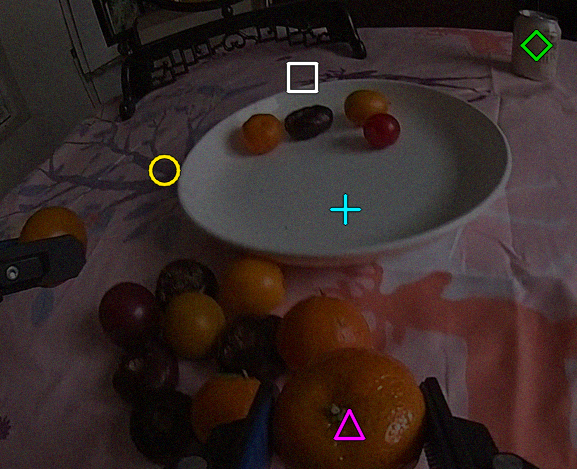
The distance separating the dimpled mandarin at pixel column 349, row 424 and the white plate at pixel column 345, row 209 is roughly 20.4cm.
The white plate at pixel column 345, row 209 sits 28.1cm from the camera.
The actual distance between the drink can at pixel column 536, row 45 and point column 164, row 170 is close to 46.6cm.
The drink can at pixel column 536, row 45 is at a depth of 39.6cm.
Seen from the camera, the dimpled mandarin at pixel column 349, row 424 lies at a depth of 8.9cm.
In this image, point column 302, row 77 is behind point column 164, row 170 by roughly 11.3cm.
